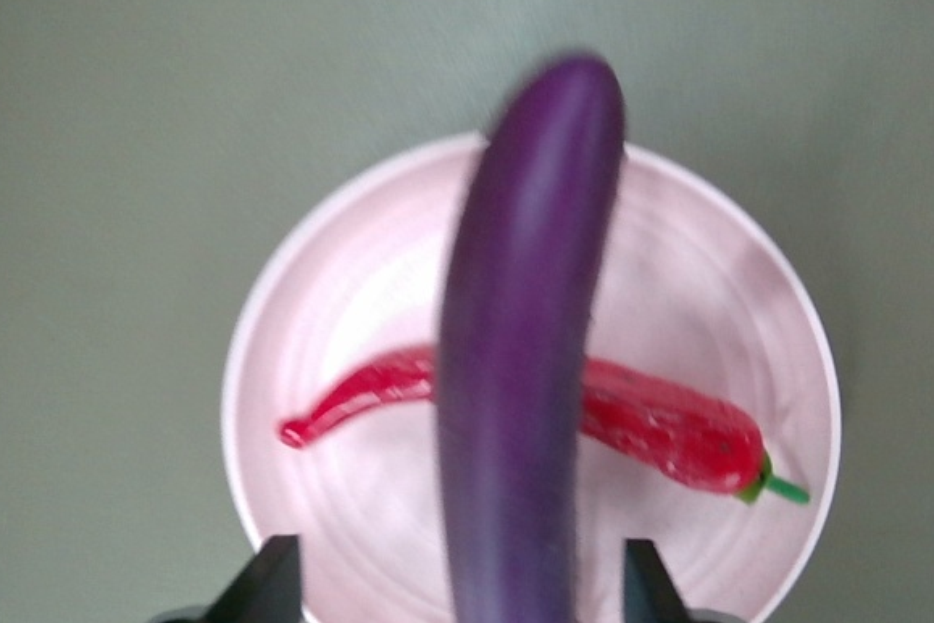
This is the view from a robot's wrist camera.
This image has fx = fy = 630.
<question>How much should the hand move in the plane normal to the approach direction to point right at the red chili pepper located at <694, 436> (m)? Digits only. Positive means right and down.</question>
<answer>0.068, -0.026</answer>
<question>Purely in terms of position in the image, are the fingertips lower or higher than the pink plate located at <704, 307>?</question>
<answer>lower</answer>
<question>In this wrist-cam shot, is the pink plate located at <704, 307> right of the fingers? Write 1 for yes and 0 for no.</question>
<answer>1</answer>
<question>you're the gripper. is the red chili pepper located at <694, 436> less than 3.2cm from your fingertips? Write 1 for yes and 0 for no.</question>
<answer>0</answer>
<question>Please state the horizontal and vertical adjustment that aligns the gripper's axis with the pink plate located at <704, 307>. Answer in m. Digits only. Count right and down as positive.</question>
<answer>0.076, -0.063</answer>
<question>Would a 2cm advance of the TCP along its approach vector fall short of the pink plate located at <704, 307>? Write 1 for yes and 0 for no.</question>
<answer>1</answer>
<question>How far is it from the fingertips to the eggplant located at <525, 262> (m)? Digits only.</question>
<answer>0.080</answer>
